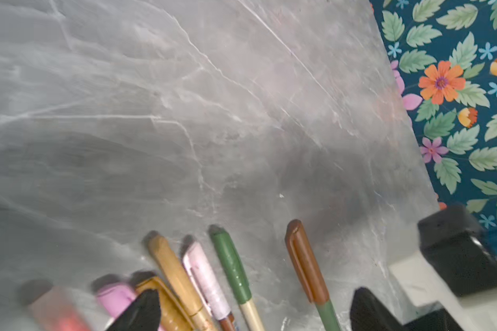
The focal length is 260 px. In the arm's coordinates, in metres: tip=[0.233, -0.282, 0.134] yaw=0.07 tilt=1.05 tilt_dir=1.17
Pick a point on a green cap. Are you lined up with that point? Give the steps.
Green cap: pixel (219, 236)
Spot straight below the gripper: (142, 294)
Error right in the picture ≈ 0.053 m
Error up in the picture ≈ 0.039 m
Picture right, in the arm's axes = (cos(yaw), sin(yaw)) = (cos(0.07), sin(0.07)) = (0.998, 0.070)
Picture up, in the arm's axes = (-sin(yaw), cos(yaw)) = (-0.070, 0.998)
Move = error right × picture right + error up × picture up = 0.053 × (0.998, 0.070) + 0.039 × (-0.070, 0.998) = (0.050, 0.043) m
Target = tip + move = (0.233, -0.282) + (0.050, 0.043) = (0.283, -0.239) m
Distance to move = √(0.050² + 0.043²) = 0.066 m
Lined up (within 0.02 m)? 0.066 ≥ 0.02, so no
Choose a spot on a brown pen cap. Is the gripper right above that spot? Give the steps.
Brown pen cap: pixel (298, 244)
Spot straight below the gripper: (142, 294)
Error right in the picture ≈ 0.073 m
Error up in the picture ≈ 0.028 m
Picture right, in the arm's axes = (cos(yaw), sin(yaw)) = (cos(0.07), sin(0.07)) = (0.998, 0.070)
Picture up, in the arm's axes = (-sin(yaw), cos(yaw)) = (-0.070, 0.998)
Move = error right × picture right + error up × picture up = 0.073 × (0.998, 0.070) + 0.028 × (-0.070, 0.998) = (0.071, 0.033) m
Target = tip + move = (0.233, -0.282) + (0.071, 0.033) = (0.304, -0.249) m
Distance to move = √(0.071² + 0.033²) = 0.078 m
Lined up (within 0.02 m)? 0.078 ≥ 0.02, so no
